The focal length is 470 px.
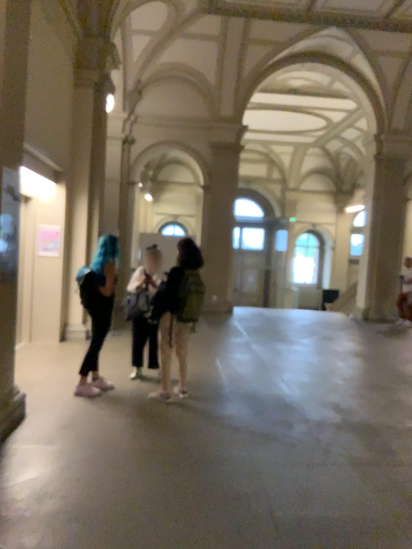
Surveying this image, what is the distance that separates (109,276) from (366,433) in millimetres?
2831

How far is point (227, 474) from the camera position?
10.6ft

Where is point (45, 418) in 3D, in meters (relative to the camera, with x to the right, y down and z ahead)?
(-1.39, 1.25, 4.00)

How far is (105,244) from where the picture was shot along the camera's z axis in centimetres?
482

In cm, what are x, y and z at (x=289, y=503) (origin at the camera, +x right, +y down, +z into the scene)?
(51, 143, 288)

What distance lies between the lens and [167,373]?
191 inches

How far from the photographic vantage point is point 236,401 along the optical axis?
4.76m

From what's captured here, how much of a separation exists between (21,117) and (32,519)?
2.85m

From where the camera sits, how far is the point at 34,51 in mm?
4867

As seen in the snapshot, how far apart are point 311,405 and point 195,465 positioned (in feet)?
5.95

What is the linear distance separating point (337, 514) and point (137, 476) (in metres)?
1.29

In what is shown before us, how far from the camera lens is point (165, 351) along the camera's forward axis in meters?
4.82

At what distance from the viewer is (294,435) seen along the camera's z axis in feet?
13.0

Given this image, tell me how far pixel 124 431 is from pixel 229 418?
39.2 inches

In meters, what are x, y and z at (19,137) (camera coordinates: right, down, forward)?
(-1.47, -1.06, 3.65)

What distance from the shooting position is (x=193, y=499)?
2.87 meters

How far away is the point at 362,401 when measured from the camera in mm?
4934
